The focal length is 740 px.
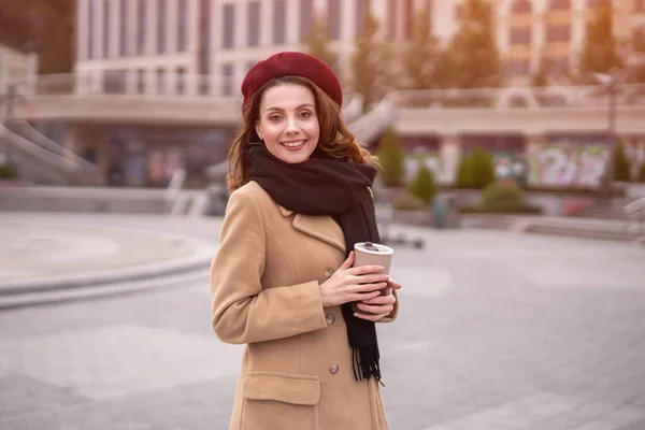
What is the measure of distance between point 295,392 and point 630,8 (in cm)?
5764

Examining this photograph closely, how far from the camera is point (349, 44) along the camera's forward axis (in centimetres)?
6047

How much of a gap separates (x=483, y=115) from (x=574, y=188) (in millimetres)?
9873

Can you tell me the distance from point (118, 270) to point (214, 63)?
5601 centimetres

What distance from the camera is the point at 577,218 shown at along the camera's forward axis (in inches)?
1024

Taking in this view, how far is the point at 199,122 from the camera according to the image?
42.0m

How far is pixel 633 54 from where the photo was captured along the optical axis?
49.4 metres

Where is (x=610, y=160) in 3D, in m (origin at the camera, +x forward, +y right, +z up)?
(27.95, 10.89, 2.06)

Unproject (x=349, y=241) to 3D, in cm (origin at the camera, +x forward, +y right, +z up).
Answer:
(255, 9, -9)

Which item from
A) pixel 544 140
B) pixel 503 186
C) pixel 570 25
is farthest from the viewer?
pixel 570 25

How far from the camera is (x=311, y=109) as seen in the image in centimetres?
256

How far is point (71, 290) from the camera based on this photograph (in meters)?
10.5

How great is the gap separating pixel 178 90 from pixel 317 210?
40.0m

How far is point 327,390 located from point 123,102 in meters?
40.2

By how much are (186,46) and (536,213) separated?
4744cm

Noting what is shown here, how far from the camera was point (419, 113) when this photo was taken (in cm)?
3919

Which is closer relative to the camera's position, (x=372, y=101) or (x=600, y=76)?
(x=600, y=76)

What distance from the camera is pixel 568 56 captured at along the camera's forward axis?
186 ft

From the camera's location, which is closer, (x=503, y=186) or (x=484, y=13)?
(x=503, y=186)

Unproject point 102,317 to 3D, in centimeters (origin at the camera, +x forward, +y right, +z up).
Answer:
(918, -273, -128)

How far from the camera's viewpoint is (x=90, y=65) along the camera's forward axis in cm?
7294

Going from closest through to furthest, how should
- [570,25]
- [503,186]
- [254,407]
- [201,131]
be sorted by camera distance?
[254,407] < [503,186] < [201,131] < [570,25]

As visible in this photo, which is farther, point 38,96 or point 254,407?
point 38,96
